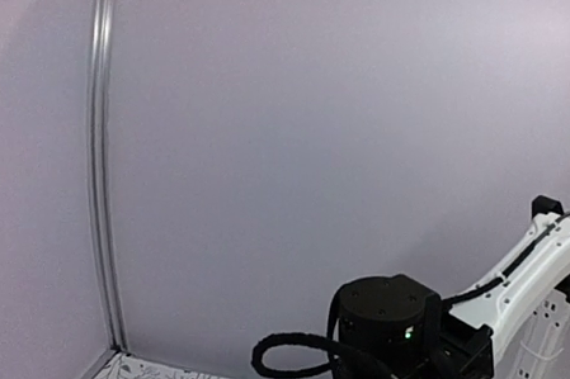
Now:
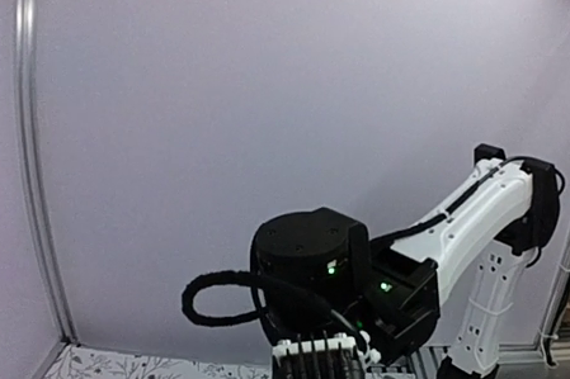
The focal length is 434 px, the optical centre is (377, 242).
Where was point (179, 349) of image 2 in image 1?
[229, 368]
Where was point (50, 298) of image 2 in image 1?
[104, 306]
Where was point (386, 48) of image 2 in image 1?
[454, 91]
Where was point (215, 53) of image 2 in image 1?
[287, 86]
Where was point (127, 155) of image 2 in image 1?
[195, 176]
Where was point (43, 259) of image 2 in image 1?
[102, 268]
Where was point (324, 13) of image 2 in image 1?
[395, 53]
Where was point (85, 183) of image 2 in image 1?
[151, 199]
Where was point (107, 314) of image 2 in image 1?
[160, 328]
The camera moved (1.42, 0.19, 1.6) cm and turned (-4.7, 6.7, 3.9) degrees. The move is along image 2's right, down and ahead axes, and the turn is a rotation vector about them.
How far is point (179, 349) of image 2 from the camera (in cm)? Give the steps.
Same point in image 1: (229, 368)
Lens distortion: too large to triangulate
Depth ~ 80.3 cm
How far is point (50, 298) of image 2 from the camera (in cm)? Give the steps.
Same point in image 1: (104, 306)
Lens distortion: too large to triangulate
Depth ~ 70.4 cm
